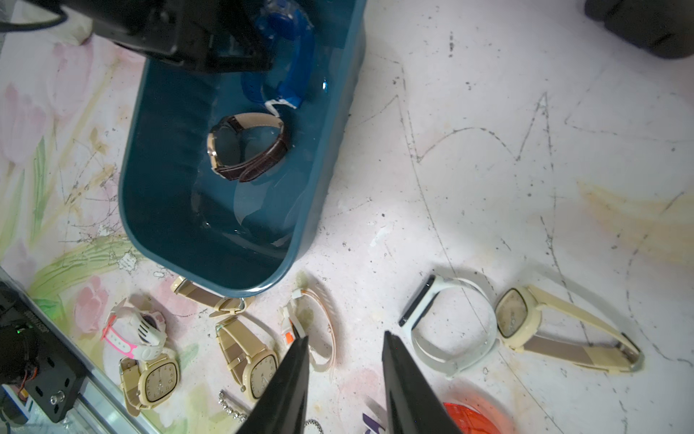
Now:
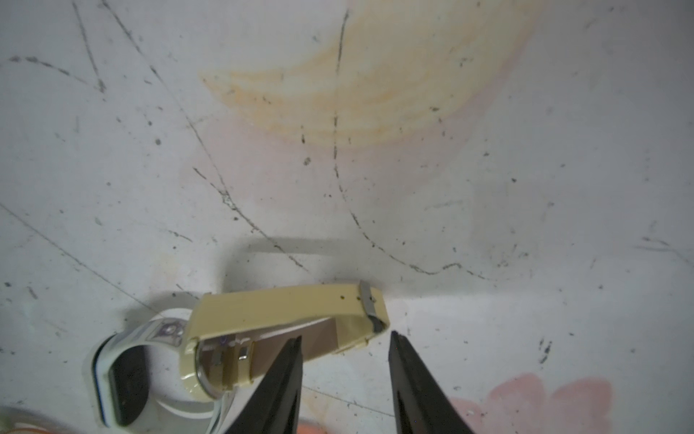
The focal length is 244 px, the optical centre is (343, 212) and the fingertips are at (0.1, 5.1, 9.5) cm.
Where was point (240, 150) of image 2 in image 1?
[575, 222]
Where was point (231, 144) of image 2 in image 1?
[571, 216]
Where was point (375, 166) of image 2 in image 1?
[659, 271]
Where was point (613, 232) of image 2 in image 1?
out of view
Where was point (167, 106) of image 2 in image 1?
[547, 182]
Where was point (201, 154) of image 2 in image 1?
[550, 212]
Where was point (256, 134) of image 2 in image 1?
[590, 219]
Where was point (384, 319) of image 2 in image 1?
[640, 363]
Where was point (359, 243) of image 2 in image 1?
[622, 310]
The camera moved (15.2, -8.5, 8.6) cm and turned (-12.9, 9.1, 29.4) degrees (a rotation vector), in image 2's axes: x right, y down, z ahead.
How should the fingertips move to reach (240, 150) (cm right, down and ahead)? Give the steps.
Match in image 1: (575, 222)
Lens distortion: small
Corrected for the turn = (575, 222) rotated by (12.9, -9.1, -29.4) degrees = (488, 71)
Disparity in x = 488 - 240 = 248 px
Pixels from centre = 488 - 343 = 145 px
Depth = (focal length × move right - pixels from centre × move ahead) / disparity = (244 × 15.2 - 145 × 8.6) / 248 = (3708.8 - 1247) / 248 = 2461.8 / 248 = 9.9 cm
Right of the camera ≈ -4.2 cm
Down from the camera ≈ -2.3 cm
From the fingertips = (right, down, depth) - fingertips = (-4.2, -2.3, 9.9) - (0.1, 5.1, 9.5) = (-4.3, -7.4, 0.4) cm
Would closing now pinch that exact spot? no
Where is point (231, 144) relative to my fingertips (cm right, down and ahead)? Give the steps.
Match in image 1: (571, 216)
Lens distortion: small
Corrected for the turn = (571, 216) rotated by (12.9, -9.1, -29.4) degrees = (483, 67)
Disparity in x = 483 - 231 = 252 px
Pixels from centre = 483 - 343 = 140 px
Depth = (focal length × move right - pixels from centre × move ahead) / disparity = (244 × 15.2 - 140 × 8.6) / 252 = (3708.8 - 1204) / 252 = 2504.8 / 252 = 9.9 cm
Right of the camera ≈ -4.6 cm
Down from the camera ≈ -2.6 cm
From the fingertips = (right, down, depth) - fingertips = (-4.6, -2.6, 9.9) - (0.1, 5.1, 9.5) = (-4.7, -7.7, 0.4) cm
Would closing now pinch that exact spot? no
